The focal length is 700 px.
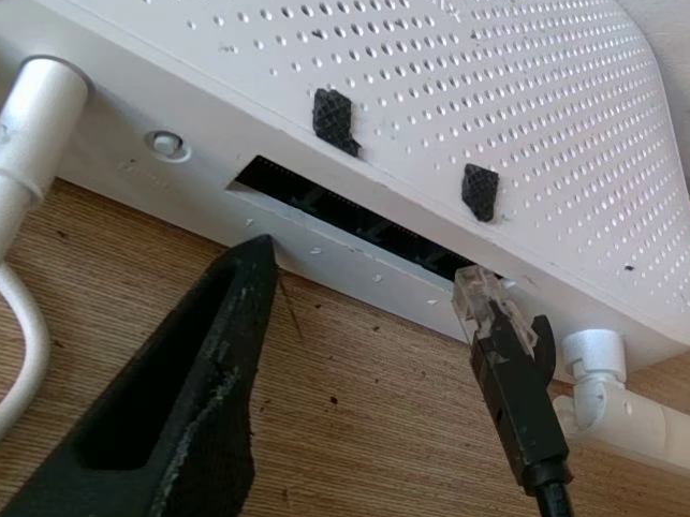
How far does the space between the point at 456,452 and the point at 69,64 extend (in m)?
0.108

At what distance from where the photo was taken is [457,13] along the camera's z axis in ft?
0.506

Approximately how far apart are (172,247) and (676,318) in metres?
0.116

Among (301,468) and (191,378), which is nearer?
(191,378)

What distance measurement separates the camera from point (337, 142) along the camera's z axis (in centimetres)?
12.1

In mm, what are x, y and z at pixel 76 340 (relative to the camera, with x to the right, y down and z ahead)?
(-45, 14, 124)

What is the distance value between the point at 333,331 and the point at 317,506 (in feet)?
0.120

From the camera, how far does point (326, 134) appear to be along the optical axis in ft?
0.392

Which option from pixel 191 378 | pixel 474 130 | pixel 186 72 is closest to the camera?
pixel 191 378

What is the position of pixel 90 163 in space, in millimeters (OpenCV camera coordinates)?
(-43, -16, 127)

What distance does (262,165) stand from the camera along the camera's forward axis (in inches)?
5.01

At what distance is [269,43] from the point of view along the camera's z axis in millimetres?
120

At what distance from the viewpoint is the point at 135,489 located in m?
0.067

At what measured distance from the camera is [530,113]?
15.6 centimetres

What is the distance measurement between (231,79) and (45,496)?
0.069m

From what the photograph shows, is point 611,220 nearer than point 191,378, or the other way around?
point 191,378

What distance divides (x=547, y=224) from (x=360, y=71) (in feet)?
0.165

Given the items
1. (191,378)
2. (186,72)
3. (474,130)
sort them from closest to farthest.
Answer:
(191,378)
(186,72)
(474,130)

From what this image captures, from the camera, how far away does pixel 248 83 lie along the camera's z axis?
0.115 m

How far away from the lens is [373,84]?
13.1cm

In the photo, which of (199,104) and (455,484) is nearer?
(199,104)

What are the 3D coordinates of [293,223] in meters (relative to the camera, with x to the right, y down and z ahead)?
(-0.009, -0.006, 0.134)

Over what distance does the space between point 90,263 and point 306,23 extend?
0.186ft
